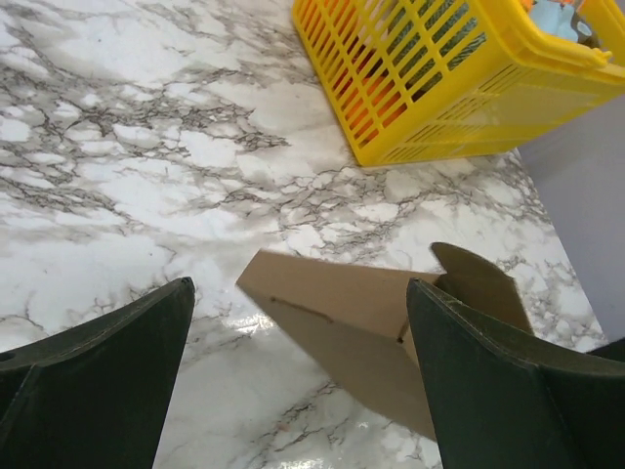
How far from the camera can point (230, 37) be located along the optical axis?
0.464 m

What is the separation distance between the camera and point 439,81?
35.8 cm

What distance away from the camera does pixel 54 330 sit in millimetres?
260

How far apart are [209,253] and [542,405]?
31.0cm

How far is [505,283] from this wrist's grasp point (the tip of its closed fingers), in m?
0.098

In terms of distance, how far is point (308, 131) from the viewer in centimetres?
46.9

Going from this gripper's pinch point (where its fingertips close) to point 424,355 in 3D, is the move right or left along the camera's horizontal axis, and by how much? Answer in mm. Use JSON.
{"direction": "right", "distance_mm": 43}

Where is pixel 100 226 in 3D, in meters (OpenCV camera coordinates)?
(-0.171, -0.010, 0.302)

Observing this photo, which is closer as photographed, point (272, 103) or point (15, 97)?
point (15, 97)

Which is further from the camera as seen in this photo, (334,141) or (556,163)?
(556,163)

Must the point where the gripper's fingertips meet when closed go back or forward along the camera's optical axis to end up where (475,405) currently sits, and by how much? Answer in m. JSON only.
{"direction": "back", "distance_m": 0.061}

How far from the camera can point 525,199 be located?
2.307 ft

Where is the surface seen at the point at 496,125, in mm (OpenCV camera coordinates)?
(238, -149, 499)

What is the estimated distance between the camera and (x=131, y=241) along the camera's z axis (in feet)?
1.017

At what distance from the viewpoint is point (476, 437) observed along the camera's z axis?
0.087m

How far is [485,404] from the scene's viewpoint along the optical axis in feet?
0.271

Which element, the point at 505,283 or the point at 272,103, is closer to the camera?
the point at 505,283

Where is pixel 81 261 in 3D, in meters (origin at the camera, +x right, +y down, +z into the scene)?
(-0.176, 0.017, 0.285)

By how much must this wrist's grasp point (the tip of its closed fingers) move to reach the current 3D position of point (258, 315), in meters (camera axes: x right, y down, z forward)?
(-0.045, 0.049, 0.194)

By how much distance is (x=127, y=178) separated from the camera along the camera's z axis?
32.8cm

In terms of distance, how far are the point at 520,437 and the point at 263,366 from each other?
281mm

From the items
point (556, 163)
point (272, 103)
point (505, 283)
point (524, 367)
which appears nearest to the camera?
point (524, 367)

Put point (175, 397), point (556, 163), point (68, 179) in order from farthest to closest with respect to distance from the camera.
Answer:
1. point (556, 163)
2. point (68, 179)
3. point (175, 397)

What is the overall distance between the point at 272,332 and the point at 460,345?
0.865ft

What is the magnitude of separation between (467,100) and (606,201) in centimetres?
49.8

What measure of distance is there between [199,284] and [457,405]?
264 millimetres

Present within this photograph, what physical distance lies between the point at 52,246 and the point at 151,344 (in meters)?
0.223
